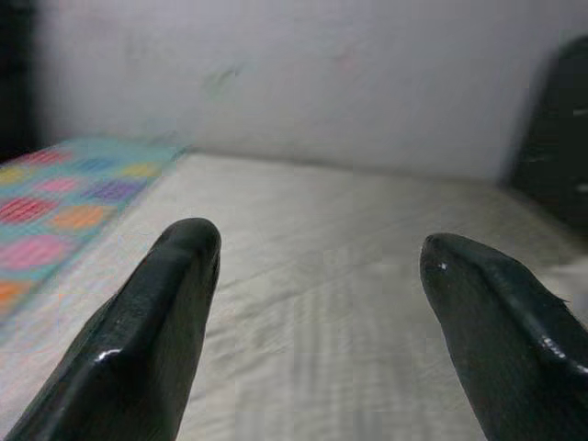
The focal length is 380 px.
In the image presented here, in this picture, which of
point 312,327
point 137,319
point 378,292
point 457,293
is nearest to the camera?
point 137,319

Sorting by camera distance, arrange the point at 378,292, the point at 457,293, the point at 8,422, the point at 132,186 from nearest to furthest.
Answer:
the point at 457,293, the point at 8,422, the point at 378,292, the point at 132,186

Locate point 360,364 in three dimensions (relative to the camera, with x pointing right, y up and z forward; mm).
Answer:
(96, -220, 576)

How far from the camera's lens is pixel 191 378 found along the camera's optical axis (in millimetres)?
84

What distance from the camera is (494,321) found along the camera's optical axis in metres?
0.068

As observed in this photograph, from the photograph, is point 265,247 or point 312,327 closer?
point 312,327

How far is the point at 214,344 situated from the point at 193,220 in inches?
20.89

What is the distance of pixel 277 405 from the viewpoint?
49.9 cm

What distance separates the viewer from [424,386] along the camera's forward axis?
553 mm

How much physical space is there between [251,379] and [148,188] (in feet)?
2.263

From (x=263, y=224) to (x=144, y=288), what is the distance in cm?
86.0

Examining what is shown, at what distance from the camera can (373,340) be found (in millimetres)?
625

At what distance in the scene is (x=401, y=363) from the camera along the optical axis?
587 millimetres

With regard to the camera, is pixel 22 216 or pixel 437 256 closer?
pixel 437 256

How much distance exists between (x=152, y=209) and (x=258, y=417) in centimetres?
62.6

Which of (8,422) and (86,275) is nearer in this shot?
(8,422)

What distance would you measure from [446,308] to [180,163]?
122.4 cm

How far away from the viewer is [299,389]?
20.69 inches

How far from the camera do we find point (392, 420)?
0.498 metres

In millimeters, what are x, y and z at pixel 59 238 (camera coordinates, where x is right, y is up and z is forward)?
(-508, -34, 785)

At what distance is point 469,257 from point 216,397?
1.645 feet

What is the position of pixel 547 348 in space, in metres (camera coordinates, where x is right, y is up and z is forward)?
(0.039, -0.020, 0.058)

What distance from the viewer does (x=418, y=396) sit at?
1.760ft
